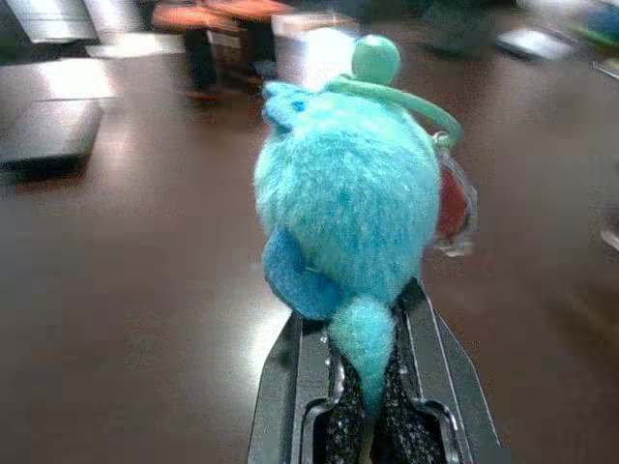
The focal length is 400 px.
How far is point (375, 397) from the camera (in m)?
0.070
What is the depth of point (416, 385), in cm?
6.8
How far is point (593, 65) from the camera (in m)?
0.540
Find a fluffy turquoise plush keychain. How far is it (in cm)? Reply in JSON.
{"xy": [346, 181], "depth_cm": 7.4}
